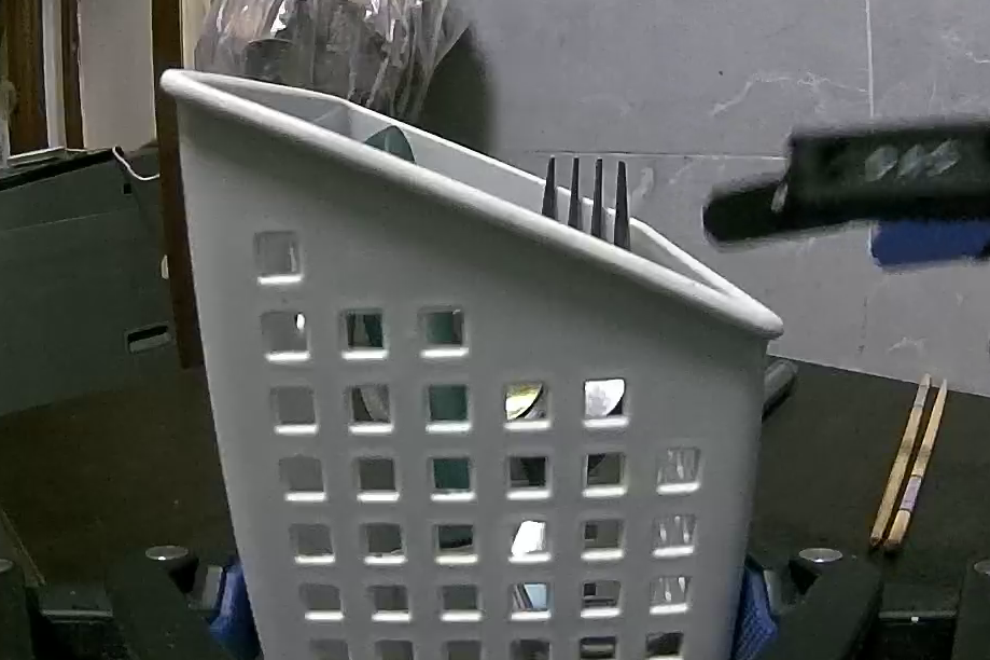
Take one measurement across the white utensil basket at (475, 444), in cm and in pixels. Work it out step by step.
True span ≈ 6.7 cm
Edges: (213, 412), (758, 410)
Apparent span = √((758 − 213)² + (412 − 410)²) = 545 px
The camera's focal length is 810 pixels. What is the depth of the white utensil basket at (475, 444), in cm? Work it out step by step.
Distance = focal length × true span / apparent span = 810 × 6.7 / 545 = 10.0 cm
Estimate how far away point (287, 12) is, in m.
0.536
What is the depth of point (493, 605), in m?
0.101
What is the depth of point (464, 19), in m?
0.659
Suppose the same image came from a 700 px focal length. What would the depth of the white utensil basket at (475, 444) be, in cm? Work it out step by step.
Distance = focal length × true span / apparent span = 700 × 6.7 / 545 = 8.6 cm
